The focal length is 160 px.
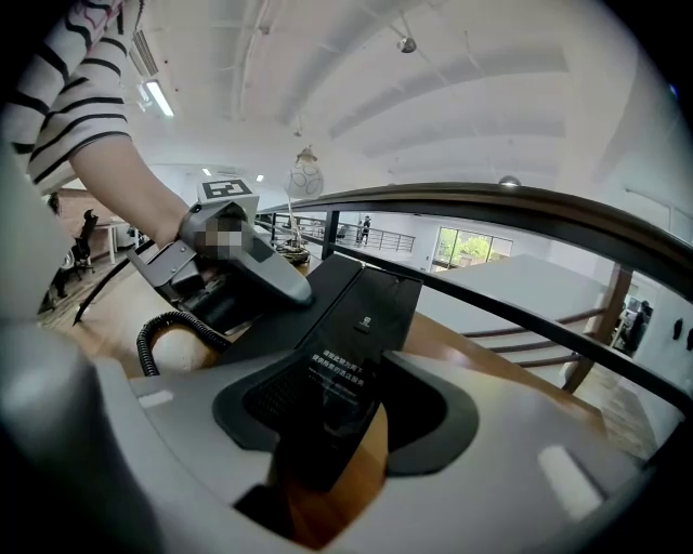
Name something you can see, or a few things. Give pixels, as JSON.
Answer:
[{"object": "coiled cord", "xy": [153, 330]}]

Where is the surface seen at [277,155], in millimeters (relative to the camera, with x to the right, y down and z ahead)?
(-2216, -4006, 4531)

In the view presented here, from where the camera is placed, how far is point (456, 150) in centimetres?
349.4

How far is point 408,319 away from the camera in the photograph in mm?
122

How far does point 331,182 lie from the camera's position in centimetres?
565.6

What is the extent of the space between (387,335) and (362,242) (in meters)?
7.490

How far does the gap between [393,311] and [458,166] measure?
6.441 m

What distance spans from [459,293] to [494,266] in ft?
5.322

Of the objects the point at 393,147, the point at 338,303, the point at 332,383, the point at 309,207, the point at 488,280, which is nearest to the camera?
the point at 332,383

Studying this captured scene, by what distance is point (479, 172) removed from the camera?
387.5 cm

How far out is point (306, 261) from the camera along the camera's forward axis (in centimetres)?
63.3

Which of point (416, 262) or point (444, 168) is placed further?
point (416, 262)

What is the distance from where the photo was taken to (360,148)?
4.932 meters

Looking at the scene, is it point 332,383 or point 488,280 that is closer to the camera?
point 332,383

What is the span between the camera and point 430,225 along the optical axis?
6.973m

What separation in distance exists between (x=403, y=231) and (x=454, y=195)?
7.591 metres

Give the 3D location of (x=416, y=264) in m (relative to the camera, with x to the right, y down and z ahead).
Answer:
(3.392, -0.501, 7.337)

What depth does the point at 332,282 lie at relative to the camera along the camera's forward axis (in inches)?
5.60
